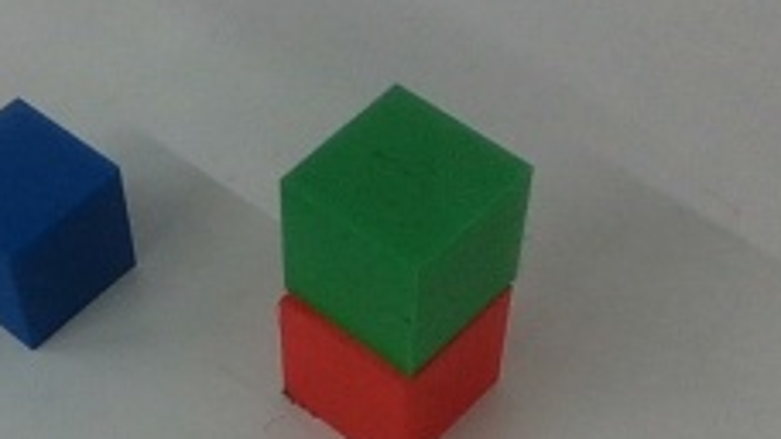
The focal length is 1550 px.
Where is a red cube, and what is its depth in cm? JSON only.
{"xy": [392, 409], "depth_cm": 45.7}
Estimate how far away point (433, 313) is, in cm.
42.2
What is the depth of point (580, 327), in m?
0.507
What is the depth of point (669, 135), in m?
0.551
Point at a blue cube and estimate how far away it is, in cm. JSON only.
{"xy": [18, 197], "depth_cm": 49.0}
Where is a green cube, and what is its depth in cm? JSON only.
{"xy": [405, 197], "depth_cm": 41.0}
